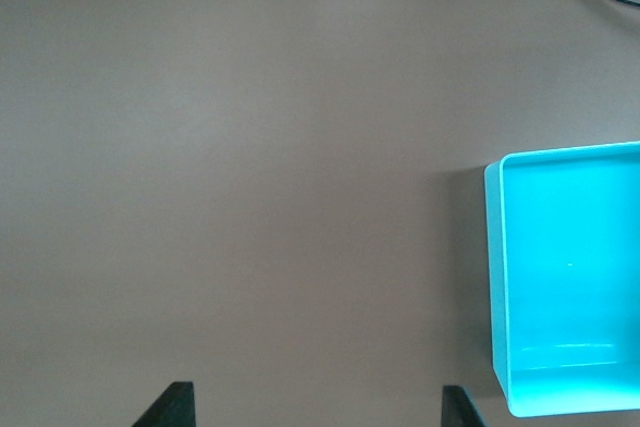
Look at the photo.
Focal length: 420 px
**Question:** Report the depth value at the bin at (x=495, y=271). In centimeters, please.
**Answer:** 53.7

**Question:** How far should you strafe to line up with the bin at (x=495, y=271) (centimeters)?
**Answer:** 20.1 to the right

